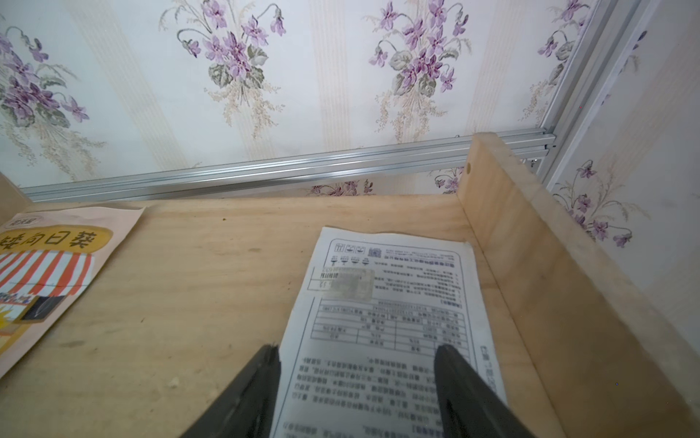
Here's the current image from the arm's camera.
[request] Tell me the depth offset from the spot at pixel 255,210 to the spot at pixel 147,20. Measure in mm.
[reply] About 54 mm.
[request] Depth reading at the spot at pixel 467,120 (mm)?
[reply] About 366 mm.
[request] Which sits further from the lens, the spot at pixel 401,410 or the spot at pixel 296,293?
[reply] The spot at pixel 296,293.
[request] What's the depth to the spot at pixel 524,321 (mm)?
[reply] About 120 mm.
[request] Give the depth of the spot at pixel 504,30 relative to the camera. Measure in mm.
[reply] About 301 mm.
